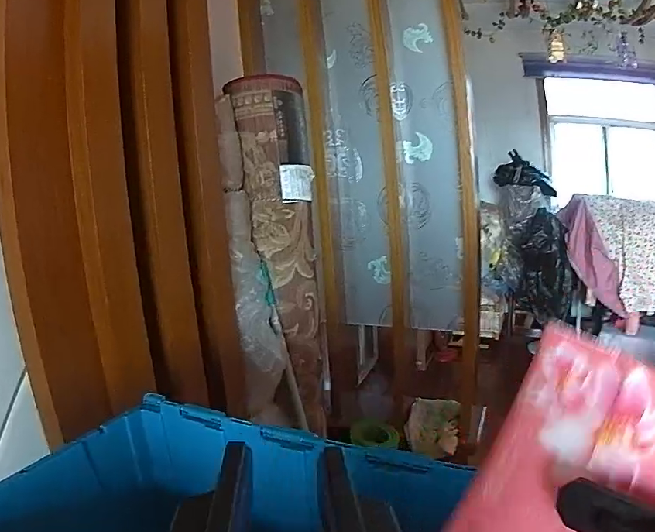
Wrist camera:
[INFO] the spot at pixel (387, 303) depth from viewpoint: 139.6cm
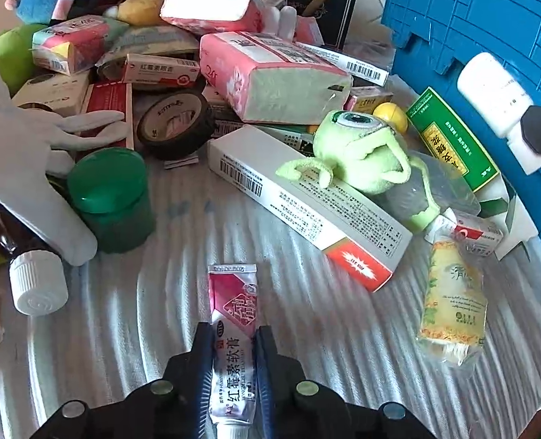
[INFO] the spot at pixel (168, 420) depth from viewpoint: 5.9cm
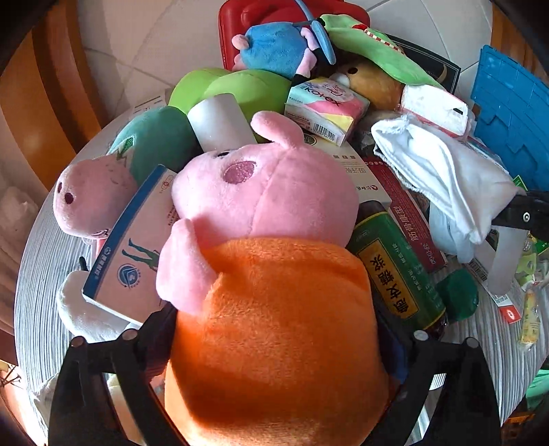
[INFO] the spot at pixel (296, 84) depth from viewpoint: 19.1cm
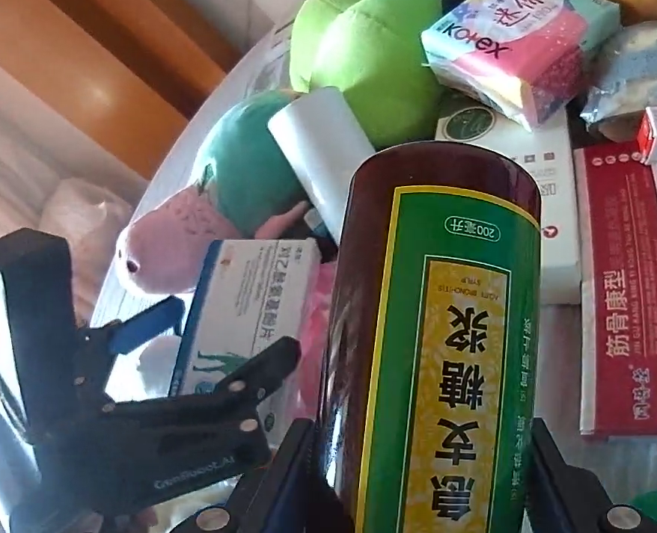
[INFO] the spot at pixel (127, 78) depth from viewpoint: 76.5cm
